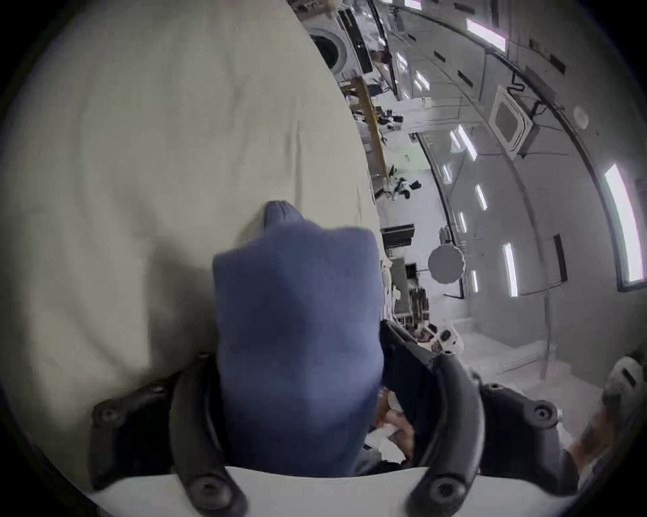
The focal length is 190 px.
The estimated depth of the surface at (418, 151) from the camera is 4.58 meters.
The distance between the camera and the surface at (475, 154) comes out to 3.48 meters.
From the lens, the surface at (412, 116) is about 4.93 meters away.
Ranking the surface at (419, 129) and the surface at (463, 289) by depth, the farther comes out as the surface at (463, 289).
A string stretched from the surface at (419, 129) to the surface at (395, 99) would measure 1.39 meters.
The surface at (395, 99) is at a depth of 4.93 meters.
